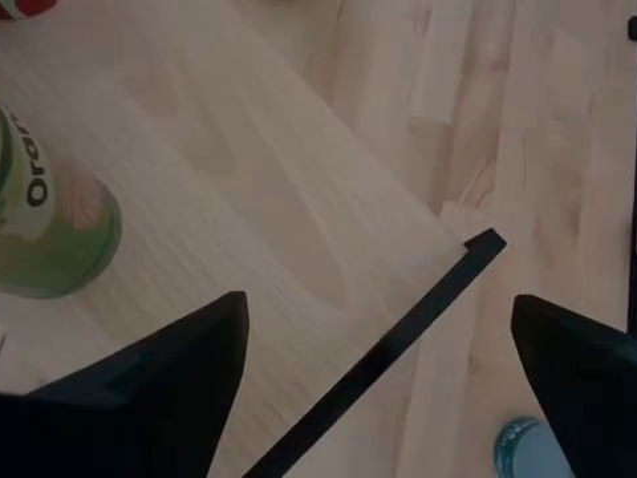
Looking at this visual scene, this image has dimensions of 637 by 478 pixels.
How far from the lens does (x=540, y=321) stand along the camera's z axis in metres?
0.091

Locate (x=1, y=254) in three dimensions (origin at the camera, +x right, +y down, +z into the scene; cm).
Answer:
(-10.3, 0.5, 14.7)

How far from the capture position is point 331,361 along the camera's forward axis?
21.4 centimetres

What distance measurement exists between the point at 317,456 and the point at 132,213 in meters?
0.239

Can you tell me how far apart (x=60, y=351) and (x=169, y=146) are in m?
0.112

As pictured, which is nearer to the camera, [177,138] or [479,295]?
[177,138]

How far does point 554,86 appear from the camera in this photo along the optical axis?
432mm

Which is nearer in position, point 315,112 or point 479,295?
point 315,112

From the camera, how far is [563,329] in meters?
0.083

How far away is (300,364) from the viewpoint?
0.699 ft

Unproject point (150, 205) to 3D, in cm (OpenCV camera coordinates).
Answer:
(-8.5, -1.7, 22.5)

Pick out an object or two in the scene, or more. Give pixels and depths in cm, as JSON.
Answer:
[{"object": "green-labelled can", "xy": [3, 199], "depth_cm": 13.6}]

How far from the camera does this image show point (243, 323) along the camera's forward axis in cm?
10.3

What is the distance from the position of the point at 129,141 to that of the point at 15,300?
0.093 m

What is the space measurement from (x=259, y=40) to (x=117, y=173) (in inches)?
4.29

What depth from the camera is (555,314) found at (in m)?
0.088

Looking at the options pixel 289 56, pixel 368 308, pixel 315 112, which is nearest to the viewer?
pixel 368 308

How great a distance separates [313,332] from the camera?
0.217m
